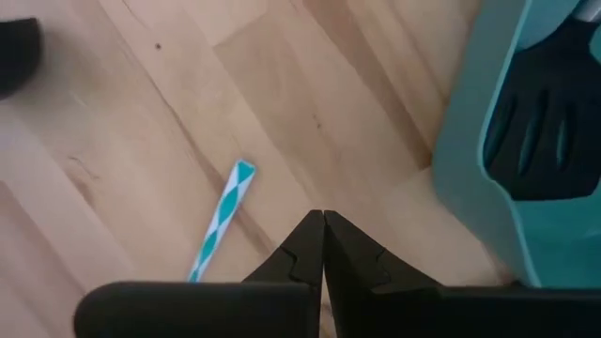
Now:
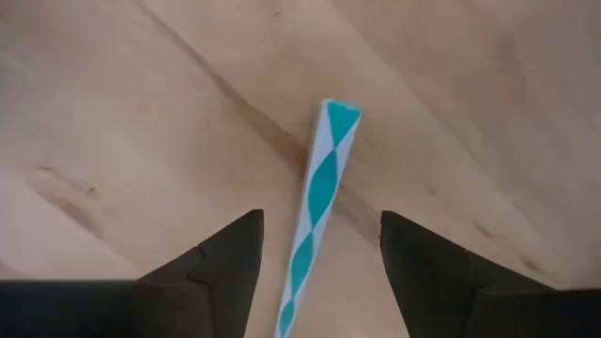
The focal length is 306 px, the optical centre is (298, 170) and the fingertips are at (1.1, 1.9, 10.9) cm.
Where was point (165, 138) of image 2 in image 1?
[149, 158]
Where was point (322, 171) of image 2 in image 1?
[229, 197]
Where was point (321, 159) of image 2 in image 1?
[230, 189]
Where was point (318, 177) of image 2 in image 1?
[226, 199]
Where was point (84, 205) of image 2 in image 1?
[91, 186]
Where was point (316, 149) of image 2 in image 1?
[229, 184]
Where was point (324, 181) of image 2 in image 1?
[229, 202]
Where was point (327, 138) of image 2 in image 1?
[235, 180]
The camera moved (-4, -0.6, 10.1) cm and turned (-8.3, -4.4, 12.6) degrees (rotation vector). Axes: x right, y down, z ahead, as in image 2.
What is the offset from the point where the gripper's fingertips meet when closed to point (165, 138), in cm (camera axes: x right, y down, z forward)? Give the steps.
Same point in image 1: (149, 158)
Lens distortion: small
With the camera's turn undone = (149, 158) rotated by (8.3, 4.4, -12.6) degrees = (172, 144)
Disparity in x = 172 - 165 = 7 px, too small to triangulate
Depth ≈ 12.3 cm
Right of the camera = (x - centre x) × depth / focal length = (165 - 298) × 12.3 / 306 = -5.3 cm
Down from the camera = (y - centre y) × depth / focal length = (138 - 170) × 12.3 / 306 = -1.3 cm
From the fingertips = (right, down, depth) - fingertips = (-5.3, -1.3, 12.3) - (1.1, 1.9, 10.9) = (-6.4, -3.2, 1.4) cm
Is that point where the fingertips would close? no
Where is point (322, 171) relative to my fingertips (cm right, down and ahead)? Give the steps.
Same point in image 1: (229, 197)
Lens distortion: small
With the camera's turn undone = (229, 197) rotated by (8.3, 4.4, -12.6) degrees = (256, 164)
Disparity in x = 256 - 322 = -66 px
Pixels from centre = 256 - 298 = -42 px
Depth = (focal length × move right - pixels from centre × move ahead) / disparity = (306 × (-4) - (-42) × 10.1) / (-66) = (-1224 - (-424.2)) / (-66) = -799.8 / (-66) = 12.1 cm
Right of the camera = (x - centre x) × depth / focal length = (322 - 298) × 12.1 / 306 = 0.9 cm
Down from the camera = (y - centre y) × depth / focal length = (171 - 170) × 12.1 / 306 = 0.0 cm
From the fingertips = (right, down, depth) - fingertips = (0.9, 0.0, 12.1) - (1.1, 1.9, 10.9) = (-0.2, -1.9, 1.2) cm
Is that point where the fingertips would close? no
